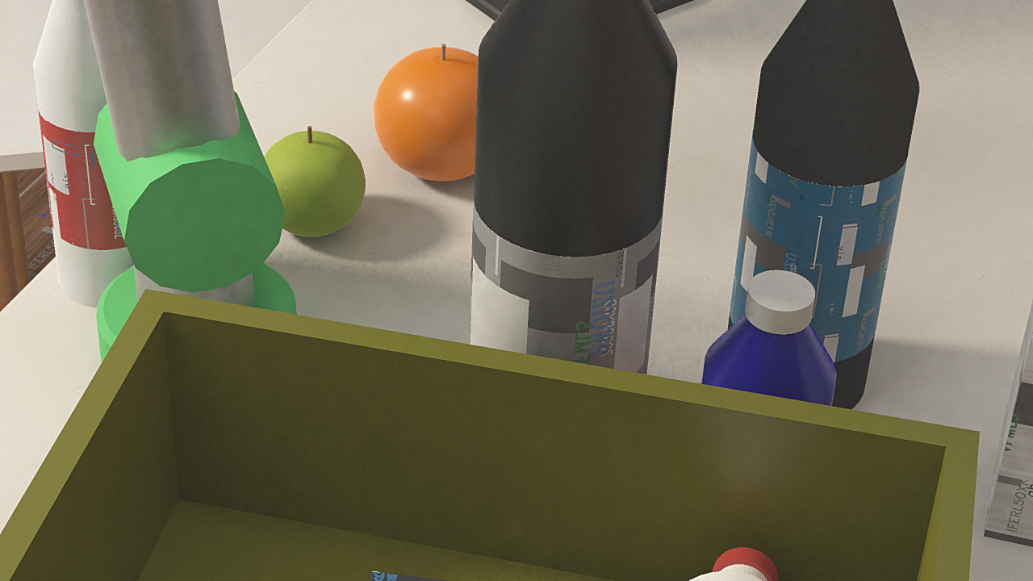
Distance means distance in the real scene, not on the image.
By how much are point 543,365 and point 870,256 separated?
0.647 feet

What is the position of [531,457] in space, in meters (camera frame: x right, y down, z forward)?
(0.007, 0.076, 0.966)

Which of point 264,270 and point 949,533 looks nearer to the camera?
point 949,533

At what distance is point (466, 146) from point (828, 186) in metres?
0.277

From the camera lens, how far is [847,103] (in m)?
0.983

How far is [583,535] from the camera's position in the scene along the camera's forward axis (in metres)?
0.988

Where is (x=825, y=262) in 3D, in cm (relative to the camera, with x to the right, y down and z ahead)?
(15.1, -1.4, 103.5)

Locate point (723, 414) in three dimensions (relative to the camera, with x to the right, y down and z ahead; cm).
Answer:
(9.0, 5.4, 92.5)

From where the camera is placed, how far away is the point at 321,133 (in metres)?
1.196

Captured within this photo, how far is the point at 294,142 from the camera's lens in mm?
1186

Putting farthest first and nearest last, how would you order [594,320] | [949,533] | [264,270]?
[264,270] > [594,320] > [949,533]

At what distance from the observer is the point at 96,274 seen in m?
1.138

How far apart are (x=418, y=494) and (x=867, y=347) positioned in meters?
0.254

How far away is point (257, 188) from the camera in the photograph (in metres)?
1.019

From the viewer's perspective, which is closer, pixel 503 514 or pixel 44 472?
pixel 44 472

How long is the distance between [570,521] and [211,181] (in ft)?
0.768

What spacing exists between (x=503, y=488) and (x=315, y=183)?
0.266 metres

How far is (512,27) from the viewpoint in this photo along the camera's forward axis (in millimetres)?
909

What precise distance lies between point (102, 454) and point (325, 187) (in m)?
0.302

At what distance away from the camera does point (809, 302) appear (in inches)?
36.97

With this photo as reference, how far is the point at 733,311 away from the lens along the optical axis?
109.4 cm

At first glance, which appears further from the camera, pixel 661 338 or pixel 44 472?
pixel 661 338

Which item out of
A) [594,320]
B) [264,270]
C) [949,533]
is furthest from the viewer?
[264,270]
